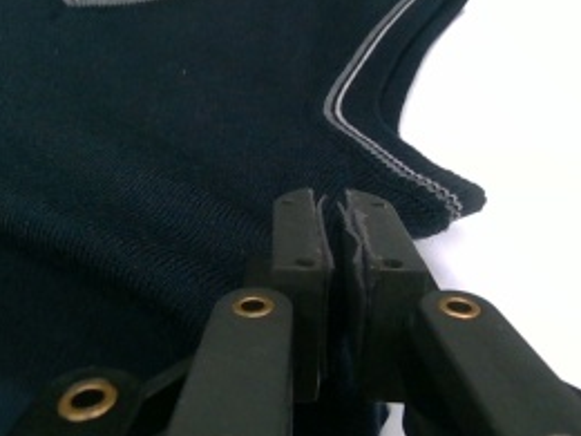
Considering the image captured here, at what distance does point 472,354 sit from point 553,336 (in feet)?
0.38

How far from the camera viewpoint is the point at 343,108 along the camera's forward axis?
0.21 meters

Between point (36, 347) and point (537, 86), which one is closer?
point (36, 347)

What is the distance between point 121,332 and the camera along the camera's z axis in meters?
0.14

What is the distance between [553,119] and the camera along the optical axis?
0.22 metres

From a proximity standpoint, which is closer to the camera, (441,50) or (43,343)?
(43,343)

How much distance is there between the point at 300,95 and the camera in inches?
8.48

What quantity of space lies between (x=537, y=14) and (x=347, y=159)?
17.4 cm

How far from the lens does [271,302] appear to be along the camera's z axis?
7.1cm

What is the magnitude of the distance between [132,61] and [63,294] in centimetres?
13.1

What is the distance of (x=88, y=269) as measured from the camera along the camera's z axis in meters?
0.14

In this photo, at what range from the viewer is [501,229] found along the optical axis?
7.04 inches

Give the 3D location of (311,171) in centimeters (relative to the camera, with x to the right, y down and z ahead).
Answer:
(0.8, -1.8, 18.4)

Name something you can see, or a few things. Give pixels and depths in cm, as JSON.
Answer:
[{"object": "vest", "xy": [43, 119], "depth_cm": 20.4}]

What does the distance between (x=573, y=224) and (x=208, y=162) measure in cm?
13.8

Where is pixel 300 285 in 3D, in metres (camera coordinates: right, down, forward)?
(0.002, 0.011, 0.078)

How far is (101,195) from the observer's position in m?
0.17

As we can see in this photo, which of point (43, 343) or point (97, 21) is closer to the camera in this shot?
point (43, 343)
